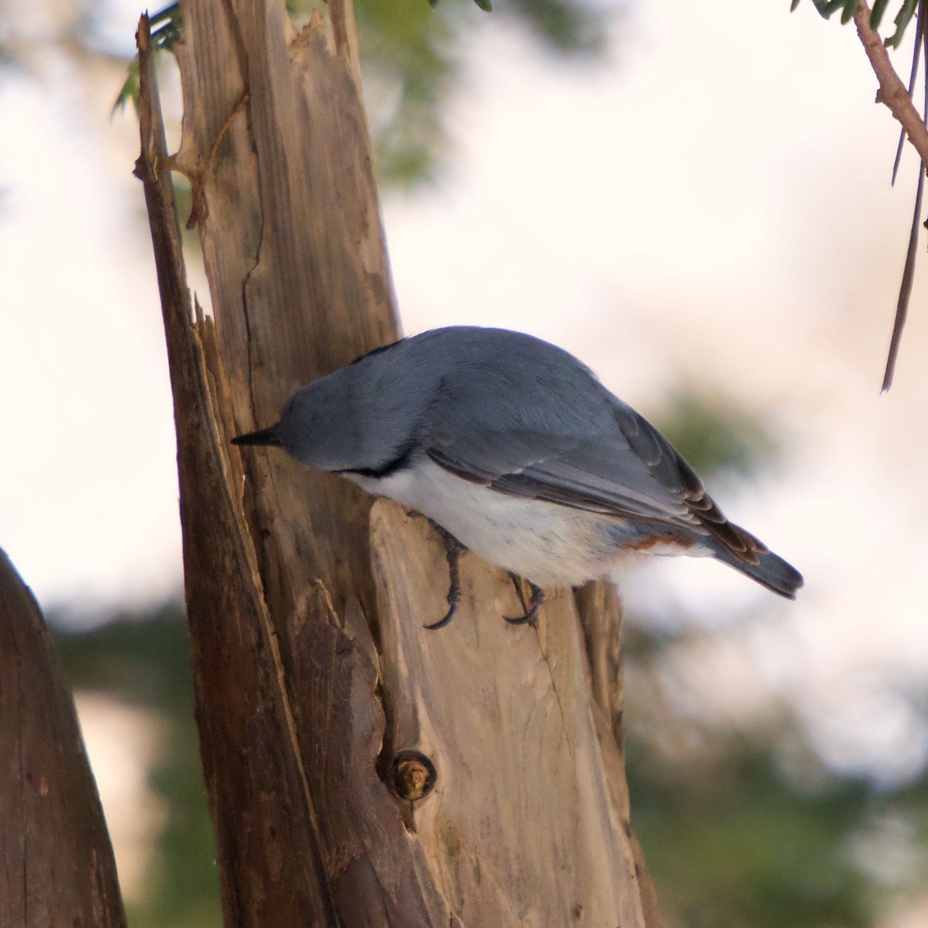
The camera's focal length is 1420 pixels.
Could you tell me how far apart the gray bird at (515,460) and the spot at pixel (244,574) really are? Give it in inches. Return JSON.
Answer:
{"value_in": 2.6}
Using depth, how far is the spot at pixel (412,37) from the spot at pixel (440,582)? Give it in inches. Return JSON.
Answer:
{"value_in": 6.2}
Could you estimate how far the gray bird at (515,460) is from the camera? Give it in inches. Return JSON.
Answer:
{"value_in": 12.2}
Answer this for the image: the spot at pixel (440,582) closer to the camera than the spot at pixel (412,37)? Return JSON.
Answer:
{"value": true}
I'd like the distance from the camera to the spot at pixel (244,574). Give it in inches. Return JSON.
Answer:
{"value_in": 11.0}
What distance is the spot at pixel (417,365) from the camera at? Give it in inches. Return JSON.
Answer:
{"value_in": 12.3}
